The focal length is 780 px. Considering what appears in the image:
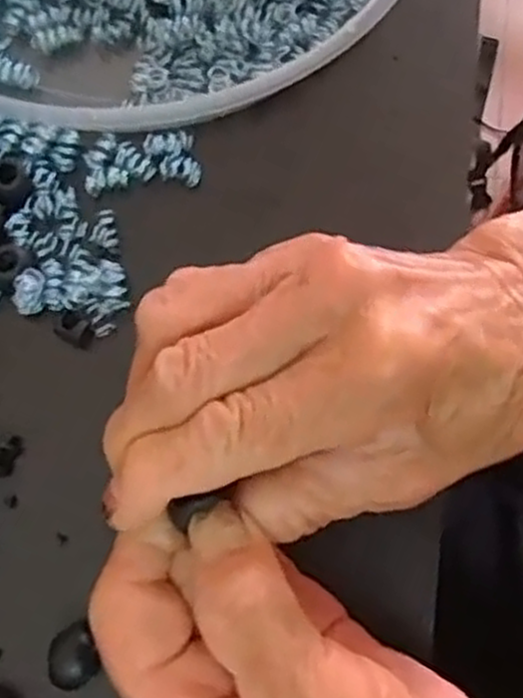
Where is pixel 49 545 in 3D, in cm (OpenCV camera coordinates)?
(-6.5, 5.9, 25.8)

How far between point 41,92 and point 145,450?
15.4cm

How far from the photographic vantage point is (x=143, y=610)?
0.21 m

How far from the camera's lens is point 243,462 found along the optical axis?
193mm

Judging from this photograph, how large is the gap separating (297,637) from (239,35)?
193mm

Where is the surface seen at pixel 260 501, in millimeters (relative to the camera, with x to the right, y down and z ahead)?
(0, 38, 210)

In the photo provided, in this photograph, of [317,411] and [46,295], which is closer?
[317,411]

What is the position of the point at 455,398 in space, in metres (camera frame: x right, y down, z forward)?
(0.048, 0.012, 0.196)

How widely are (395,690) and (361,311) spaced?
0.09 metres

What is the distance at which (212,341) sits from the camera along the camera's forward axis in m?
0.20

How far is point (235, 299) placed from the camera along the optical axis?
0.678 feet

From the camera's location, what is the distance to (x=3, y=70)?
0.28m

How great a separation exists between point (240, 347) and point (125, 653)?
0.260 feet

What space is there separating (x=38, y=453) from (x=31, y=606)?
1.77 inches

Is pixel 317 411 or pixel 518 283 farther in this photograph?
pixel 518 283

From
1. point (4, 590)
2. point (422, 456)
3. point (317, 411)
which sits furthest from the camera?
point (4, 590)

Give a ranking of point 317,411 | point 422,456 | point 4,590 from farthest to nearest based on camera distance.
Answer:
point 4,590 → point 422,456 → point 317,411

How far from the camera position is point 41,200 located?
269mm

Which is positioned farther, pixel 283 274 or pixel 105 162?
pixel 105 162

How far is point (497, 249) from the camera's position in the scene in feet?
0.77

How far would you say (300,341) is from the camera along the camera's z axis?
19.2 centimetres

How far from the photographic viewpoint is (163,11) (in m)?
0.27

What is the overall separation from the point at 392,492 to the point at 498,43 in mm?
1081
